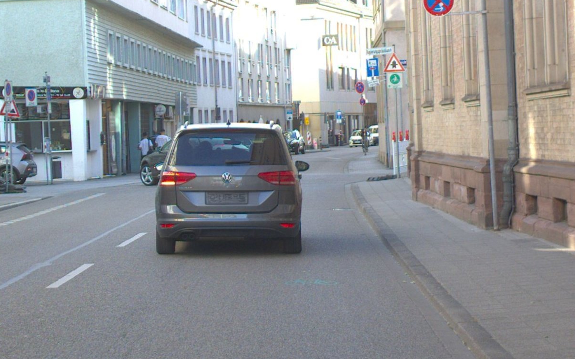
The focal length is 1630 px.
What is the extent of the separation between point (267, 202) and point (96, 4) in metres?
38.1

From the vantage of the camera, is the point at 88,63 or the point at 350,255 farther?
the point at 88,63

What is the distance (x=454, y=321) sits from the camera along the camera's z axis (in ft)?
42.0

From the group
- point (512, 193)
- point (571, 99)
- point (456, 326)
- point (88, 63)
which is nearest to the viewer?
point (456, 326)

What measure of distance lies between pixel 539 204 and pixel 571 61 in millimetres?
2267

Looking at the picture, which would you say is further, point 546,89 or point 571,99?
point 546,89

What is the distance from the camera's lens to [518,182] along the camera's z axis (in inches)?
845

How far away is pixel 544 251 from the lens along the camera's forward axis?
17.7m

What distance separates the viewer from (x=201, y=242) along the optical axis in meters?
19.5

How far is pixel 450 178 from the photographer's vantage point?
92.2ft

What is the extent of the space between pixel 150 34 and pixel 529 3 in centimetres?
4751

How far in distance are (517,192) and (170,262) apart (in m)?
5.23

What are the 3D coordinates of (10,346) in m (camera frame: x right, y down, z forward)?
(-1.93, 1.16, 11.35)

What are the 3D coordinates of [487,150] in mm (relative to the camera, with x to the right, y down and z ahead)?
(2896, -421, 23763)

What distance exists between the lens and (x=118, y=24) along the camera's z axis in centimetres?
6004

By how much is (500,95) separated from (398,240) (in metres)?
2.34

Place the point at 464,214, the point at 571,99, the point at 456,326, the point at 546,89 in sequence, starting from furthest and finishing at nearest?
1. the point at 464,214
2. the point at 546,89
3. the point at 571,99
4. the point at 456,326

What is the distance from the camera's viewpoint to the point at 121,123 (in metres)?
62.5

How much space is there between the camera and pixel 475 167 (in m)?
24.5

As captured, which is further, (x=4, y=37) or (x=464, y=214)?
(x=4, y=37)

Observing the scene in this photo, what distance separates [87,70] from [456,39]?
30.6 m

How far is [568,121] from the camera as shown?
61.7 ft

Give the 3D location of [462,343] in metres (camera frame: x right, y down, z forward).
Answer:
(1.22, 1.14, 11.47)
